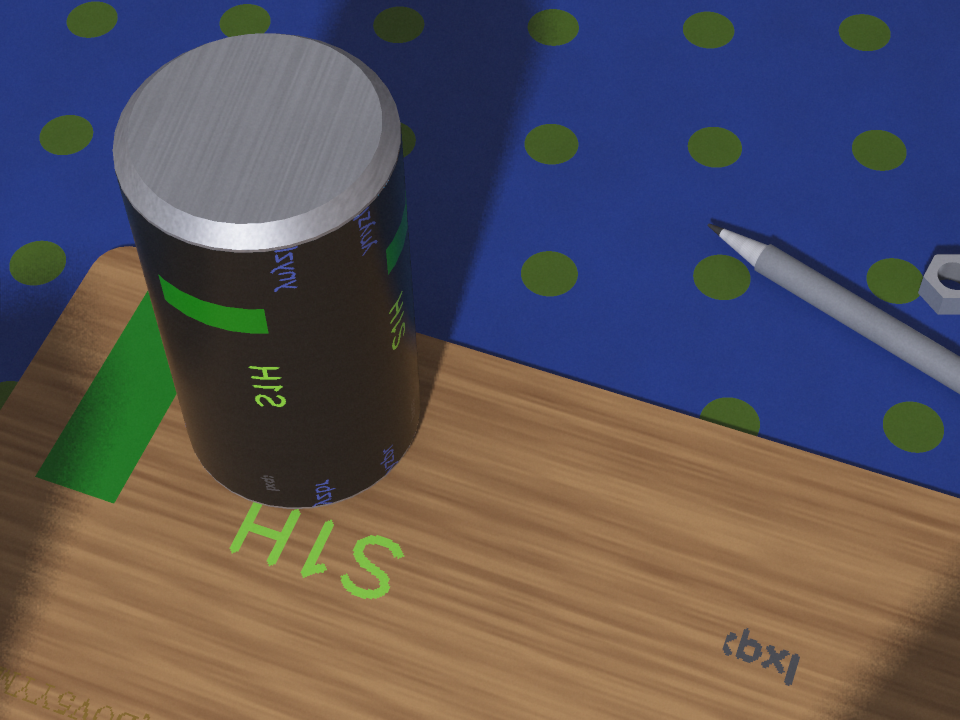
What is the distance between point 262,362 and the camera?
1.381ft

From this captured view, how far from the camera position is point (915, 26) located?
589 millimetres

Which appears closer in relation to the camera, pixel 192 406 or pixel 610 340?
pixel 192 406

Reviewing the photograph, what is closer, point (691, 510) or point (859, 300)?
point (691, 510)

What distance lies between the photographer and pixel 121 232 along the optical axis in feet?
1.78

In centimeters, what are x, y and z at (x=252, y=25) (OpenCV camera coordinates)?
(-7.7, -11.3, 59.3)

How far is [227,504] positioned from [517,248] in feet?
0.40

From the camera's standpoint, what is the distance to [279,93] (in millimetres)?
406

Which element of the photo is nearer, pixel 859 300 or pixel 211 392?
pixel 211 392

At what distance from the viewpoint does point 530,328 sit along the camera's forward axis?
520mm

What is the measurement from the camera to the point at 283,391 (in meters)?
0.43

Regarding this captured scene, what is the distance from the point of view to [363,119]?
40.1cm

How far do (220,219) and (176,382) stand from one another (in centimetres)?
8.5

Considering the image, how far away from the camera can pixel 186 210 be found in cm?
38.7

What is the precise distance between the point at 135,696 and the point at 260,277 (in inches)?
5.00

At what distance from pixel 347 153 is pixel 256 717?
0.493 ft

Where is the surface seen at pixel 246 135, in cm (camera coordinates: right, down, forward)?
(-5.3, -5.1, 39.9)
